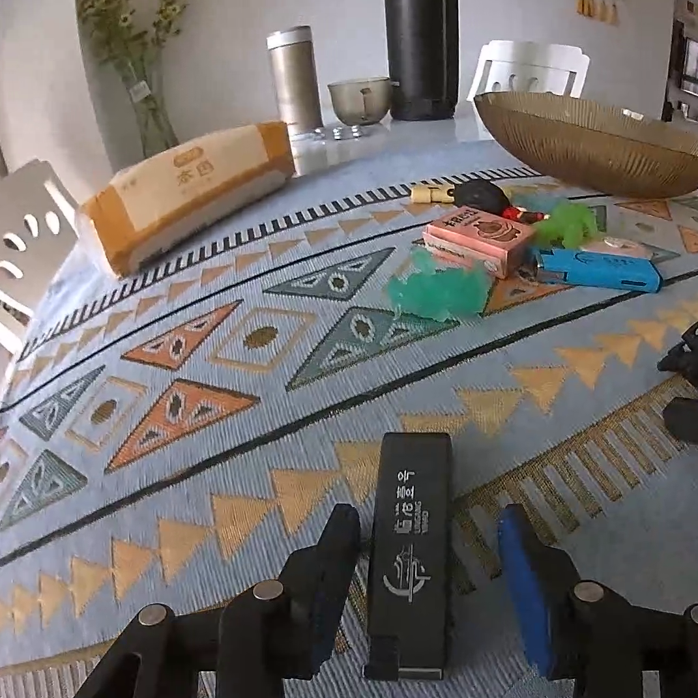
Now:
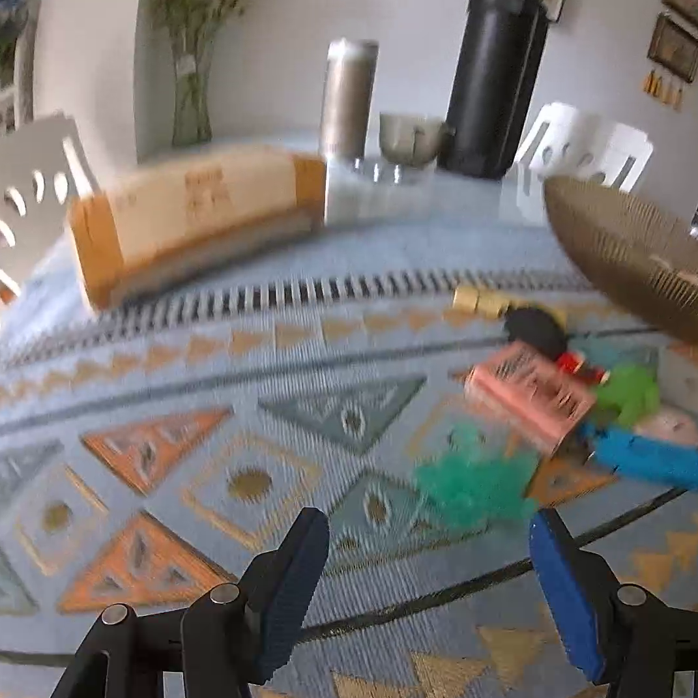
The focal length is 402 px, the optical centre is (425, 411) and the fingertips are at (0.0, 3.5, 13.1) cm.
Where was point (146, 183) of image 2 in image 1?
[141, 169]
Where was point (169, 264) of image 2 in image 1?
[172, 226]
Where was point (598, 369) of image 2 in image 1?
[540, 213]
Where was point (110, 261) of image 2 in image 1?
[124, 232]
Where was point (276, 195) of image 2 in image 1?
[250, 157]
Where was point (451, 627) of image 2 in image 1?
[433, 393]
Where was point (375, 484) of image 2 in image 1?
[359, 314]
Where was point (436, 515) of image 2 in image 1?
[410, 322]
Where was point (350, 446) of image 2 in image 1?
[337, 297]
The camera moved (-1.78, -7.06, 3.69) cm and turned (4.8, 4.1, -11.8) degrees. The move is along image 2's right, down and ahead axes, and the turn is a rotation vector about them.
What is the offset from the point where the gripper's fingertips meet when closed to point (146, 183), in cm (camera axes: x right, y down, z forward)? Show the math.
Match in image 1: (141, 169)
Lens distortion: too large to triangulate
Depth: about 18.0 cm
Right of the camera: about -18.0 cm
Down from the camera: about -14.7 cm
From the fingertips = (right, down, depth) - fingertips = (-18.0, -14.7, 18.0) - (0.0, 3.5, 13.1) = (-18.0, -18.2, 4.9) cm
Between the fingers? no
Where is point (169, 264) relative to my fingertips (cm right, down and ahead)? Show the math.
Match in image 1: (172, 226)
Lens distortion: too large to triangulate
Depth: about 21.6 cm
Right of the camera: about -17.2 cm
Down from the camera: about -9.9 cm
From the fingertips = (right, down, depth) - fingertips = (-17.2, -9.9, 21.6) - (0.0, 3.5, 13.1) = (-17.2, -13.4, 8.5) cm
Between the fingers? no
